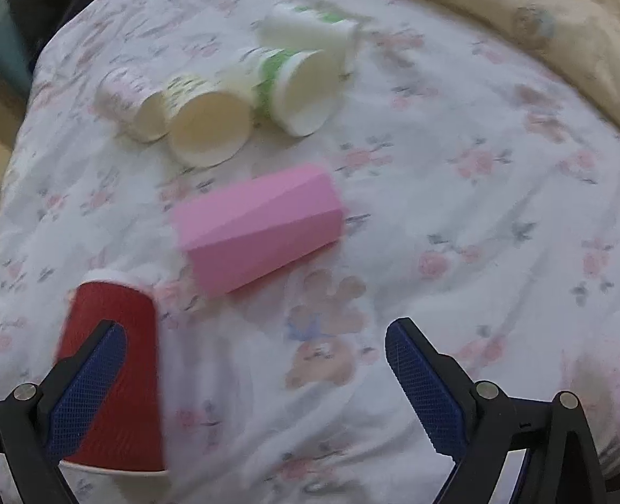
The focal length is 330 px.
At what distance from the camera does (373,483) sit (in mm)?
156

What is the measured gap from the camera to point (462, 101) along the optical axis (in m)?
0.24

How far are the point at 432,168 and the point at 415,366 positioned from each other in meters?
0.18

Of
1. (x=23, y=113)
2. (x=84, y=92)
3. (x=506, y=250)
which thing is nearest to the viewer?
(x=506, y=250)

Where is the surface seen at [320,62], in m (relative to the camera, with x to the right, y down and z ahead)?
(0.012, -0.144, 0.224)

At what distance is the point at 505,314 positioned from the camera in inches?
7.21

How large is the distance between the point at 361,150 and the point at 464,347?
0.533ft

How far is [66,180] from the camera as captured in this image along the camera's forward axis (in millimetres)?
287

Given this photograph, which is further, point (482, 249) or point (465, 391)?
point (482, 249)

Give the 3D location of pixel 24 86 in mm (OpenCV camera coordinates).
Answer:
(-496, -295, 366)

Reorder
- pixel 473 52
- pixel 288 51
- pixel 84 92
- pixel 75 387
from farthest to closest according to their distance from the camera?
pixel 84 92
pixel 473 52
pixel 288 51
pixel 75 387

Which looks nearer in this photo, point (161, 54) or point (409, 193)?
point (409, 193)

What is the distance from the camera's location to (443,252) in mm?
212

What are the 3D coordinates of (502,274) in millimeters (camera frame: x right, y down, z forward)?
(130, 17, 195)

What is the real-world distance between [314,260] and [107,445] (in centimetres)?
17.1

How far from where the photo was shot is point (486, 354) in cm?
17.6

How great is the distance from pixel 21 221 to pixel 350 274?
0.35 metres

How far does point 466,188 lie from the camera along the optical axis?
222 millimetres

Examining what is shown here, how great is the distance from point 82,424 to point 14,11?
72.0cm

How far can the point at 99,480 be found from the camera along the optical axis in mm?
165

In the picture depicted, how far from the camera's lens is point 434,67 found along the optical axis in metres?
0.26

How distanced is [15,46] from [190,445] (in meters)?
0.68

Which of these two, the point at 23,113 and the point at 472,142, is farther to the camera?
the point at 23,113
